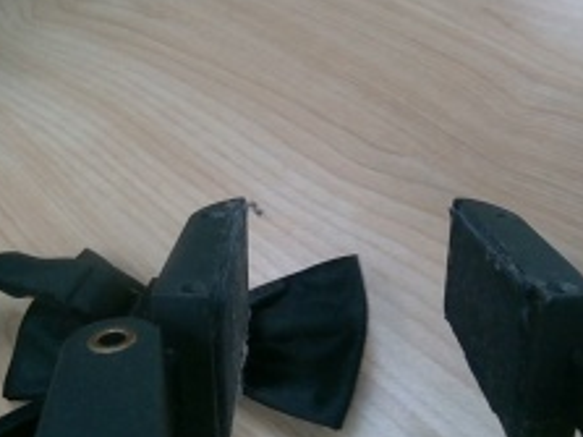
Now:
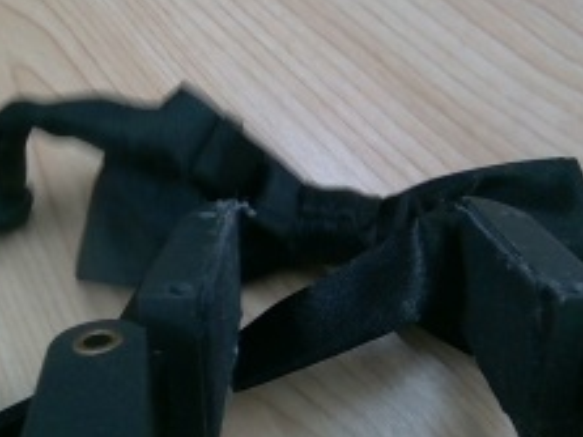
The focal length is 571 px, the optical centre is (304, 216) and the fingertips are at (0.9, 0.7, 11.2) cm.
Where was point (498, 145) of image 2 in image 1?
[308, 240]
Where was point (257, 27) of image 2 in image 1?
[134, 176]
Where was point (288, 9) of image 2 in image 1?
[158, 158]
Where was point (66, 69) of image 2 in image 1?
out of view
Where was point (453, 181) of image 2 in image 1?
[284, 283]
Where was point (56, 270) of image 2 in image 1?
out of view
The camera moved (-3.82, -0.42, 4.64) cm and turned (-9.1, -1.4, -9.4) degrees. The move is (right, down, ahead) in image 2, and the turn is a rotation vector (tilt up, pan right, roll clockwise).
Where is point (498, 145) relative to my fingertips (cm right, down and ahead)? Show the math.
Match in image 1: (308, 240)
Lens distortion: small
Corrected for the turn = (308, 240) rotated by (9.1, 1.4, 9.4) degrees = (325, 151)
Disparity in x = 325 - 498 = -173 px
Pixels from centre = 325 - 304 = 21 px
Depth = (focal length * move right - pixels from centre * move ahead) / disparity = (571 * (-3.82) - 21 * 4.64) / (-173) = (-2181.22 - 97.44) / (-173) = -2278.66 / (-173) = 13.2 cm
Right of the camera = (x - centre x) * depth / focal length = (498 - 304) * 13.2 / 571 = 4.5 cm
Down from the camera = (y - centre y) * depth / focal length = (145 - 216) * 13.2 / 571 = -1.6 cm
From the fingertips = (right, down, depth) - fingertips = (4.5, -1.6, 13.2) - (0.9, 0.7, 11.2) = (3.6, -2.3, 2.0) cm
Would closing now pinch that exact spot? no
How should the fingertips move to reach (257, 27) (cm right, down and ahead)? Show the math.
Match in image 1: (134, 176)
Lens distortion: small
Corrected for the turn = (134, 176) rotated by (9.1, 1.4, 9.4) degrees = (161, 57)
Disparity in x = 161 - 257 = -96 px
Pixels from centre = 161 - 304 = -143 px
Depth = (focal length * move right - pixels from centre * move ahead) / disparity = (571 * (-3.82) - (-143) * 4.64) / (-96) = (-2181.22 - (-663.52)) / (-96) = -1517.7 / (-96) = 15.8 cm
Right of the camera = (x - centre x) * depth / focal length = (257 - 304) * 15.8 / 571 = -1.3 cm
Down from the camera = (y - centre y) * depth / focal length = (27 - 216) * 15.8 / 571 = -5.2 cm
From the fingertips = (right, down, depth) - fingertips = (-1.3, -5.2, 15.8) - (0.9, 0.7, 11.2) = (-2.2, -5.9, 4.6) cm
Would closing now pinch that exact spot? no
